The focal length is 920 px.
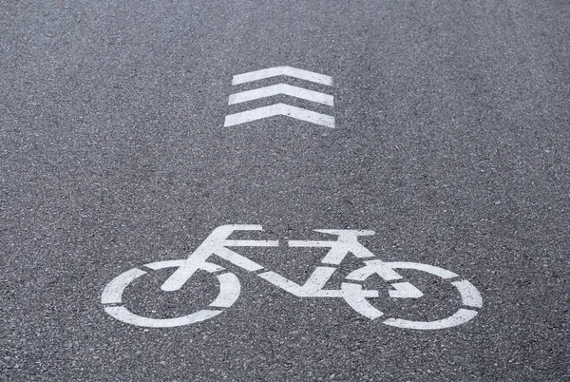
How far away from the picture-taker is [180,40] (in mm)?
9539

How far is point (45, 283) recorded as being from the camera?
5523 millimetres

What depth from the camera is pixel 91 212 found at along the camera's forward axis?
6.38 m

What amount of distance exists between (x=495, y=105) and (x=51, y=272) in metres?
4.40

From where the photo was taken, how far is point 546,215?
648 centimetres

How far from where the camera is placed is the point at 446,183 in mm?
6852

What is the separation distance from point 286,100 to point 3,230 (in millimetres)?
3049

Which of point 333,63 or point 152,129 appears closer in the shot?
point 152,129

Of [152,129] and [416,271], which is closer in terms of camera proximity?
[416,271]

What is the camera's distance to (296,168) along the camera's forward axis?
7.08 metres

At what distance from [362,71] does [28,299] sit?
4.53m

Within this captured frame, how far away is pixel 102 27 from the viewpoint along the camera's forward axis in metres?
9.88

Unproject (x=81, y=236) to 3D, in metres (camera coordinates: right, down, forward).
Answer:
(-1.35, 0.30, 6.07)

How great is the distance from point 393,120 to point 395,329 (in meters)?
3.11

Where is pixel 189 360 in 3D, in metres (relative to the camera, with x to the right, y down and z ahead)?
(-0.50, 0.89, 4.82)

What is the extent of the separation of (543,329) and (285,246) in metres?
1.71

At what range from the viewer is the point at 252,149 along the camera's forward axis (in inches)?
290

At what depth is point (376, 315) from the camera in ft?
17.1

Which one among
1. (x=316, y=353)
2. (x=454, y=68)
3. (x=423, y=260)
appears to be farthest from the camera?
(x=454, y=68)

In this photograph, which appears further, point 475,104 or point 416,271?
point 475,104

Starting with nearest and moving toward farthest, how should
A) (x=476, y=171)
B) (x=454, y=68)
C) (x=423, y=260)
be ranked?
1. (x=423, y=260)
2. (x=476, y=171)
3. (x=454, y=68)

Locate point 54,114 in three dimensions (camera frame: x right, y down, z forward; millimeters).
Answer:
(-1976, -656, 7871)

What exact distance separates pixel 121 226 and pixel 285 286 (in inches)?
53.2
